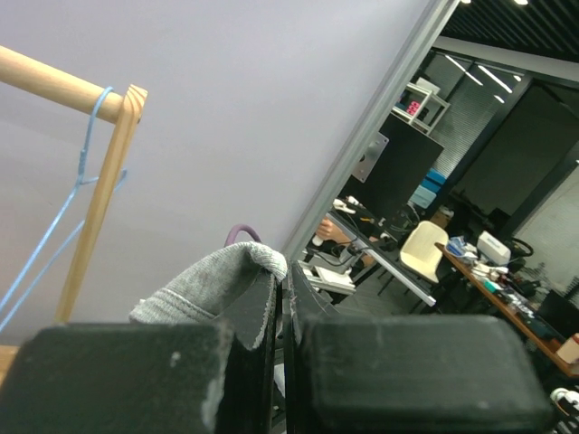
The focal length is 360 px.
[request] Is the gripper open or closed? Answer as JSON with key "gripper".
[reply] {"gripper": "closed"}
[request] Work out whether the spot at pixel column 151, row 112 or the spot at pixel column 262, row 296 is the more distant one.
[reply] the spot at pixel column 151, row 112
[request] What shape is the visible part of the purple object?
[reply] It is a curved arch, like a hook.
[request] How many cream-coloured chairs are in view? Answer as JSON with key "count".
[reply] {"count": 1}
